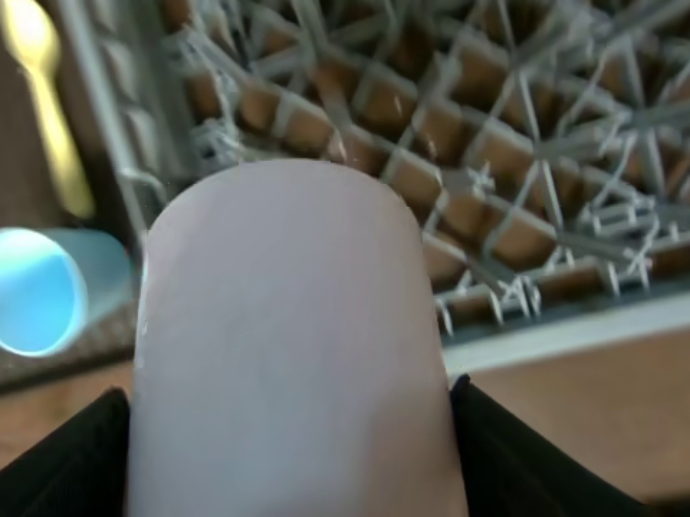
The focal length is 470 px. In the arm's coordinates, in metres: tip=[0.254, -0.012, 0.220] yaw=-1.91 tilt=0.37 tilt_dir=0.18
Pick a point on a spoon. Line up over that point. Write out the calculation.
Spoon: pixel (30, 35)
Spot straight below the gripper: (279, 427)
Gap right in the image: about -0.224 m
Gap up in the image: about 0.166 m
Image right, in the arm's axes = (cos(yaw), sin(yaw)) = (cos(-1.91), sin(-1.91)) = (-0.333, -0.943)
Image up, in the arm's axes = (-sin(yaw), cos(yaw)) = (0.943, -0.333)
Move = gap right * image right + gap up * image up = -0.224 * (-0.333, -0.943) + 0.166 * (0.943, -0.333) = (0.231, 0.156) m
New position = tip + move = (0.254, -0.012) + (0.231, 0.156) = (0.485, 0.144) m
Length of the move = sqrt(0.231^2 + 0.156^2) = 0.279 m
Lined up before moving (within 0.02 m)? 0.279 >= 0.02, so no
